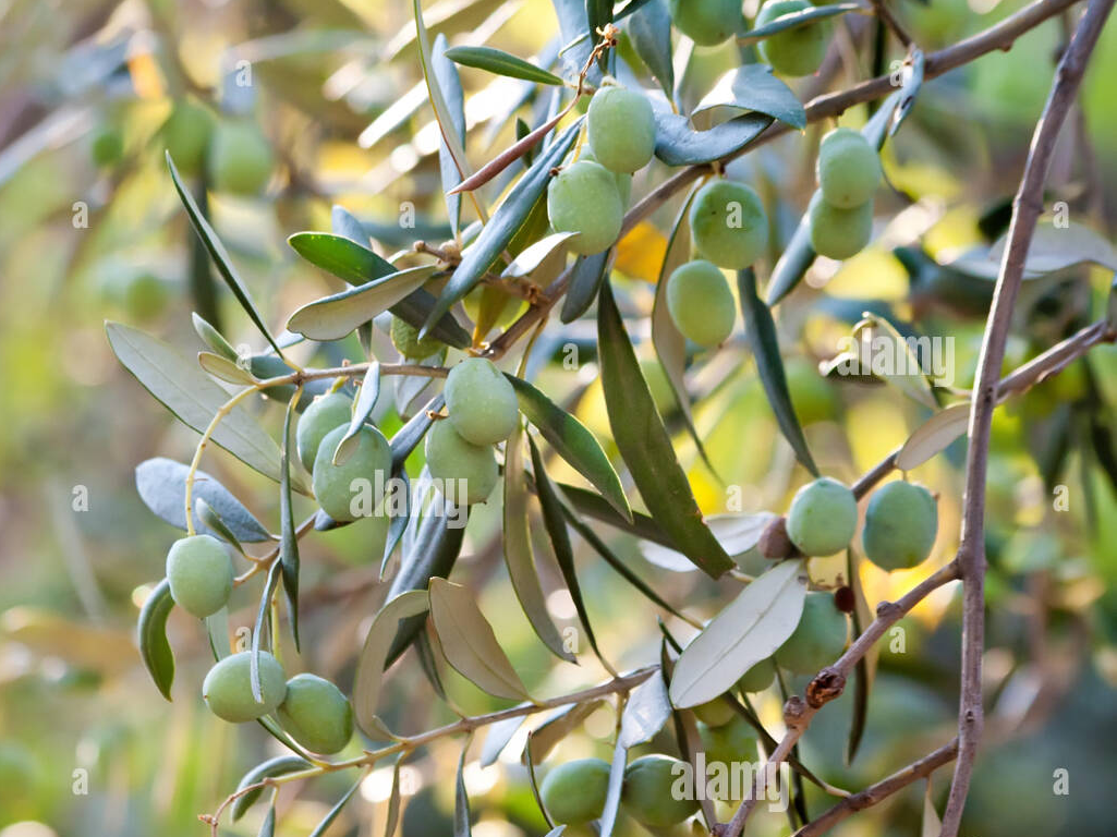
the surface at [462, 441] depth estimate: 407 mm
measured depth of the unripe olive @ [351, 475]: 406 mm
the olive leaf @ [651, 443] distance to camera: 441 mm
